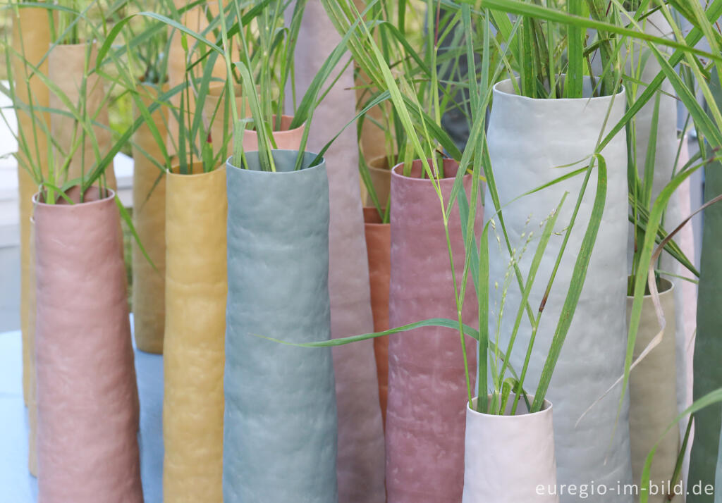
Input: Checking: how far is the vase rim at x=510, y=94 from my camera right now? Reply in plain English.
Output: Looking through the camera, the vase rim at x=510, y=94 is about 99.9 cm away.
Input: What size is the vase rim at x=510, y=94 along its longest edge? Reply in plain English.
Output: Based on the photo, the length of the vase rim at x=510, y=94 is estimated at 10.0 cm.
